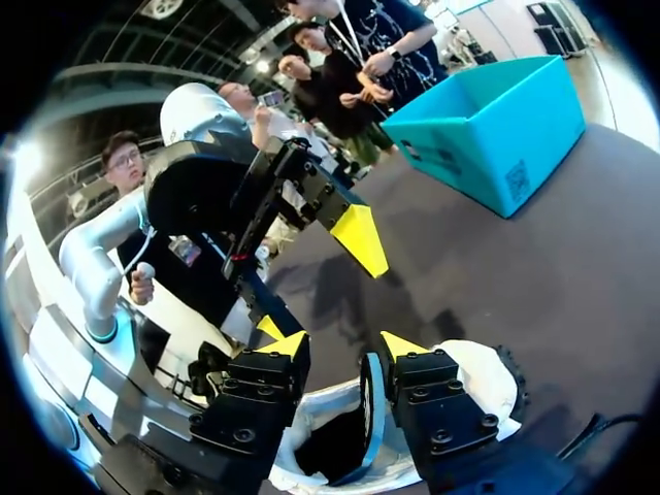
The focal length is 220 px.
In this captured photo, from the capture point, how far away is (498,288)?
0.189 meters

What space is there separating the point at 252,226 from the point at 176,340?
292.7 centimetres

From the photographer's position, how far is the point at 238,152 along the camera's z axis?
0.141 m

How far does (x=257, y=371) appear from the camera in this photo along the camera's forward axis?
72 mm

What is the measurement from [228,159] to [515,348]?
27.6 cm

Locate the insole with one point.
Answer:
(371, 413)

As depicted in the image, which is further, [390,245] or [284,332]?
[390,245]

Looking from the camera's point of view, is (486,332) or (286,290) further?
(286,290)

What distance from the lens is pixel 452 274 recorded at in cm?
24.8

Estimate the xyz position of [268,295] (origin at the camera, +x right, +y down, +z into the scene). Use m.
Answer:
(-0.062, 0.034, 0.168)

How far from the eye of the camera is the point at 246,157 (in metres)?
0.144

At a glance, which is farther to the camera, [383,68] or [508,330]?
[383,68]

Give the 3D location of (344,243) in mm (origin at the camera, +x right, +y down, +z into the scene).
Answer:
(0, -5, 116)

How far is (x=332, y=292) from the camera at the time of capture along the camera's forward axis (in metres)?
0.421

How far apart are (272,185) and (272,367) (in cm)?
11.9

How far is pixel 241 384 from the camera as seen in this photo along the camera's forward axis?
0.225 feet

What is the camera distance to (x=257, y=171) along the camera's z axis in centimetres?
13.2

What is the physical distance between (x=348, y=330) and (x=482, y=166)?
0.293 metres
